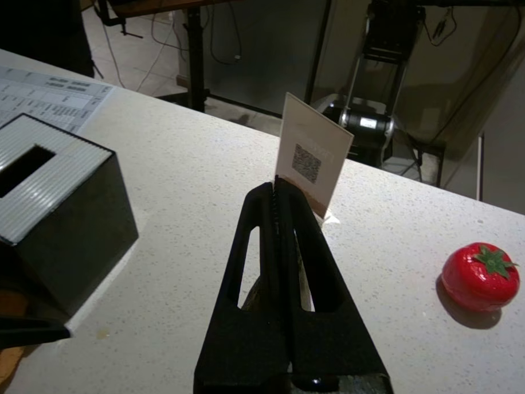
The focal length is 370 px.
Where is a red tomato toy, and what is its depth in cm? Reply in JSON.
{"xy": [480, 277], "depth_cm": 41.1}
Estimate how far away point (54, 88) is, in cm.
70.9
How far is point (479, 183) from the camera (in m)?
1.176
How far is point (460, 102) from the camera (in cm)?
158.2
